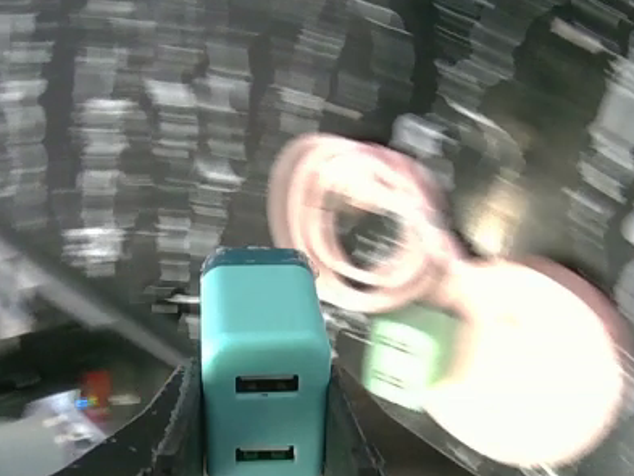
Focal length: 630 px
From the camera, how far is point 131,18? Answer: ~491 millimetres
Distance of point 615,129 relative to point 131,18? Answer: ~357 millimetres
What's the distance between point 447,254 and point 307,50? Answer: ~155 millimetres
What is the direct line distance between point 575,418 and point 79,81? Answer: ~459 millimetres
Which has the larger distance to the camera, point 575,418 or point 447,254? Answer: point 447,254
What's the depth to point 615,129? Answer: ~301 millimetres
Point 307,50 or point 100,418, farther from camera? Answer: point 100,418
